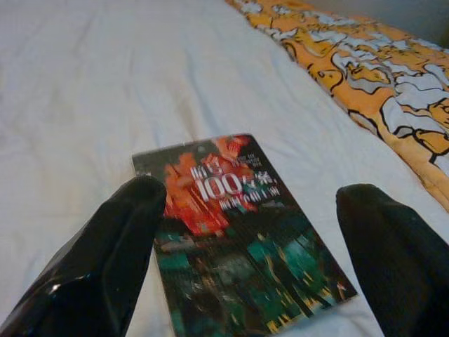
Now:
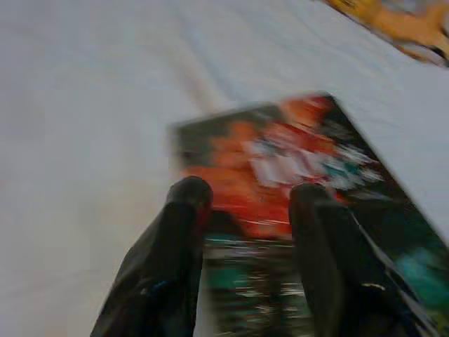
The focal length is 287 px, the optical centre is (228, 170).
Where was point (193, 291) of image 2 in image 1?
on the gripper
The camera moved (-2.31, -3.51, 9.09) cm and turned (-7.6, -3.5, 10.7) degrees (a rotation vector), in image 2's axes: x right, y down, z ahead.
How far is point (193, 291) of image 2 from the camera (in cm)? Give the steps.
Match in image 1: it moves with the camera, so can't triangulate
Estimated depth ≈ 7.2 cm
